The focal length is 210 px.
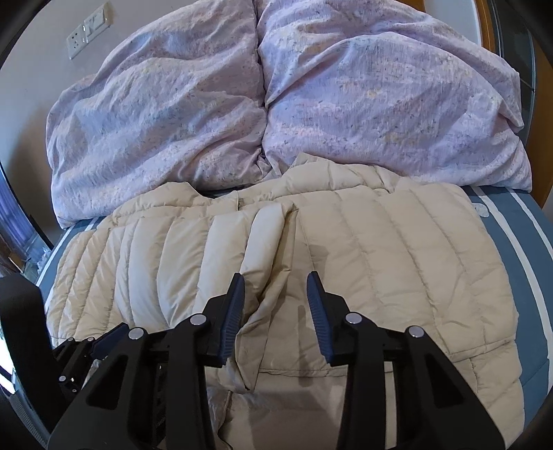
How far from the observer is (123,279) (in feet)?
0.579

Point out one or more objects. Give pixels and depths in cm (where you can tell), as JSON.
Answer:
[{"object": "socket plate", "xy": [87, 29]}, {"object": "crumpled lilac duvet", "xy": [277, 103], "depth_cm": 28.5}]

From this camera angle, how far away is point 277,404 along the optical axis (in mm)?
100

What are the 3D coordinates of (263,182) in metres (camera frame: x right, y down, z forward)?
(-0.017, -0.057, 0.283)

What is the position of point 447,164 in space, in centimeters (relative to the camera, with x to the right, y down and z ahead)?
(25.1, -8.8, 22.8)

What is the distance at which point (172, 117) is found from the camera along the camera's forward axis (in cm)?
26.2

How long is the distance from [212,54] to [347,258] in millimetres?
328

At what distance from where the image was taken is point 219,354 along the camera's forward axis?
0.059 m

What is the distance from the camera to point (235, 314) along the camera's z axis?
8.4 centimetres

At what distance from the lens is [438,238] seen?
149mm

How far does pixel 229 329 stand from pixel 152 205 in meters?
0.248

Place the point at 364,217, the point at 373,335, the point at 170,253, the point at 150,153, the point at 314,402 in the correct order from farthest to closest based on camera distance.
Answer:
the point at 150,153 → the point at 364,217 → the point at 170,253 → the point at 314,402 → the point at 373,335

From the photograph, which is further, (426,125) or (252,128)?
(252,128)

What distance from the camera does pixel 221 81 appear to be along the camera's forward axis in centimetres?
24.9

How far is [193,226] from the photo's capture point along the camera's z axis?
0.560ft

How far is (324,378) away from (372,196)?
7.53 inches

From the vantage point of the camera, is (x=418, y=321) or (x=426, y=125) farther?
(x=426, y=125)

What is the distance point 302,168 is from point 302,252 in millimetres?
124
